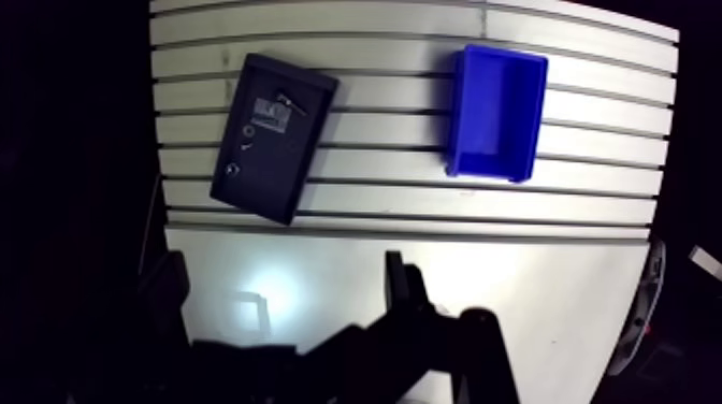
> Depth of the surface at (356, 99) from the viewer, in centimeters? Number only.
52.9
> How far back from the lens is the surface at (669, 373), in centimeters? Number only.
184.0
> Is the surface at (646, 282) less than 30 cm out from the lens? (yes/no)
No
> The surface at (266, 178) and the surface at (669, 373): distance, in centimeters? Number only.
262.0
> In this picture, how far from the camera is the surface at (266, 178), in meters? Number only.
0.569
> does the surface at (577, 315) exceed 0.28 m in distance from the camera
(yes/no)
Yes
